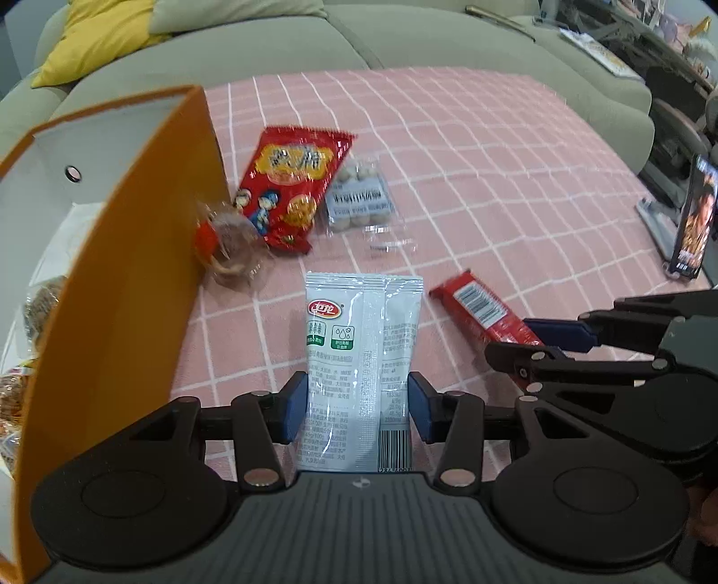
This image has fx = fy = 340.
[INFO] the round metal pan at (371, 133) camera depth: no round metal pan in this image
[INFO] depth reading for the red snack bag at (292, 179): 241 mm
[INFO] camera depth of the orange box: 136 mm
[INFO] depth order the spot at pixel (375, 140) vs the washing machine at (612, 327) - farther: not visible
